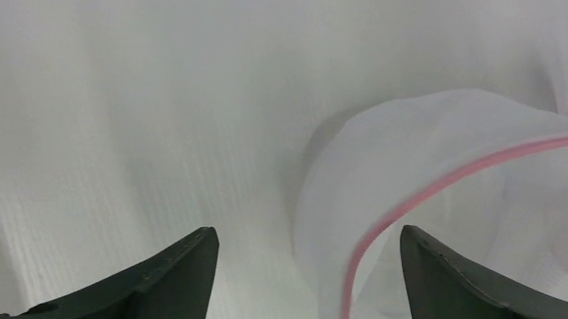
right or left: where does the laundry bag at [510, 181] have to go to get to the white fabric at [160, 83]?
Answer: left
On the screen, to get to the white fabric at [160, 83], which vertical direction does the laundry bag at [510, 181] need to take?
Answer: up
